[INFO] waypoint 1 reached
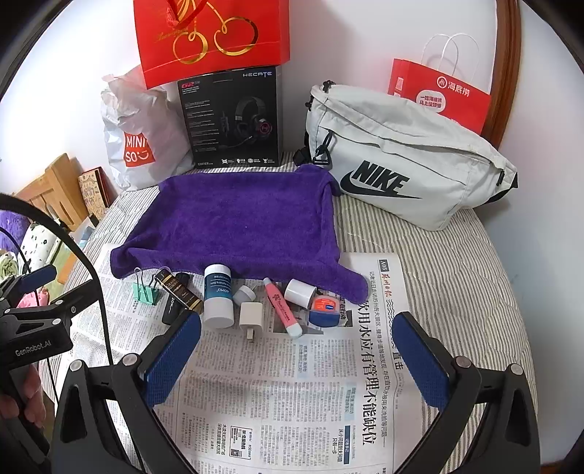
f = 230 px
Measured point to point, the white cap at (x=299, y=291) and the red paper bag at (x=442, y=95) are 46cm apart.
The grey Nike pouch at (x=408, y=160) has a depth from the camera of 30cm.
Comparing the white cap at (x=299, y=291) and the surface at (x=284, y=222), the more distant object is the surface at (x=284, y=222).
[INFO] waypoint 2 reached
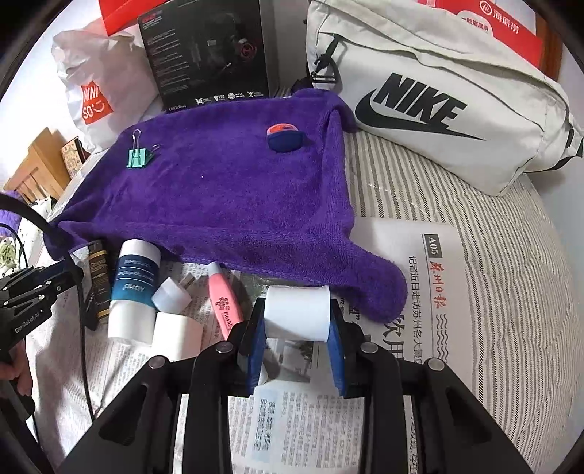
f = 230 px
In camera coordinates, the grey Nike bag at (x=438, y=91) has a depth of 14cm.
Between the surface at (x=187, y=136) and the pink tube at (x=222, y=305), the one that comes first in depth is the pink tube at (x=222, y=305).
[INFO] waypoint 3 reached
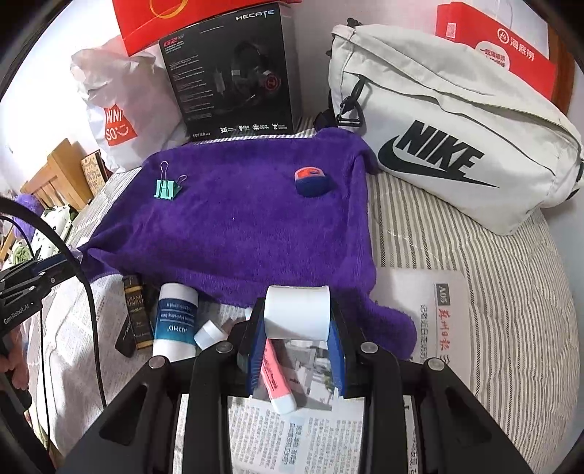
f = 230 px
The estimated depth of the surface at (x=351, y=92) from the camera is 20cm.
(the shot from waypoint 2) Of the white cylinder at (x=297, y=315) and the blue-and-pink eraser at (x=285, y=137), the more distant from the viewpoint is the blue-and-pink eraser.
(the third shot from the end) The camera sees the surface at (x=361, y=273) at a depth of 30cm.
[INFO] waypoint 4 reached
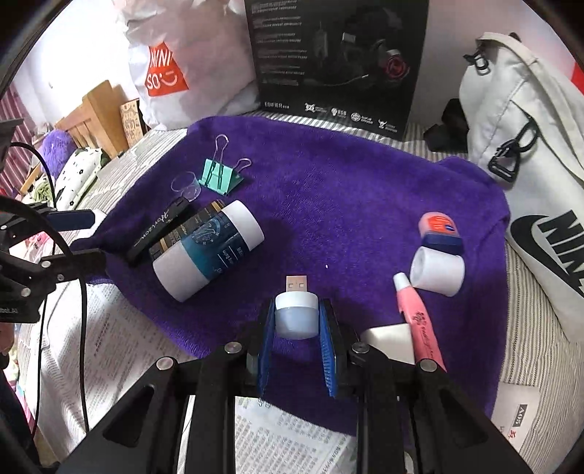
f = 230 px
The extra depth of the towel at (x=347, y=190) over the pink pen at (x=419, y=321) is 7cm.
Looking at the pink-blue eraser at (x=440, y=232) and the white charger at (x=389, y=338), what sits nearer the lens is the white charger.
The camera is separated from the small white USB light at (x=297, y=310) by 10cm.
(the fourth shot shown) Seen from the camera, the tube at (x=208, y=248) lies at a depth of 13cm.
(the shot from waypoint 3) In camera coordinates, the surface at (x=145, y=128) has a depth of 29cm.
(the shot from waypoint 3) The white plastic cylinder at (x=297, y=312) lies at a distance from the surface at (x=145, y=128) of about 40cm.
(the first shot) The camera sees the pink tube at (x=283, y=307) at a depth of 26cm.
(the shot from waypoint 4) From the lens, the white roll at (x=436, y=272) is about 12cm away.
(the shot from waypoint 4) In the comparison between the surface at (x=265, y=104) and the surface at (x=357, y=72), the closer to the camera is the surface at (x=357, y=72).
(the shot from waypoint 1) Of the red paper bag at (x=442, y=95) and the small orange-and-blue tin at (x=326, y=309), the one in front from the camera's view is the small orange-and-blue tin.
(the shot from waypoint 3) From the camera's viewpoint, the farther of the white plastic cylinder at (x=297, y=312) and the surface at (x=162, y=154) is the surface at (x=162, y=154).
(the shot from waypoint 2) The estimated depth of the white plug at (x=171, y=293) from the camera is 13cm.
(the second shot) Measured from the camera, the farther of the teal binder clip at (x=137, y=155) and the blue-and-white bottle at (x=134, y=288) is the teal binder clip.
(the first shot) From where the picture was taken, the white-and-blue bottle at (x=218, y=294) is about 24cm away.
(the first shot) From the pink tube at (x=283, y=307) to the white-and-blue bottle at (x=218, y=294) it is 8cm.
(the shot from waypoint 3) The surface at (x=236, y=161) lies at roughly 29cm from the camera.
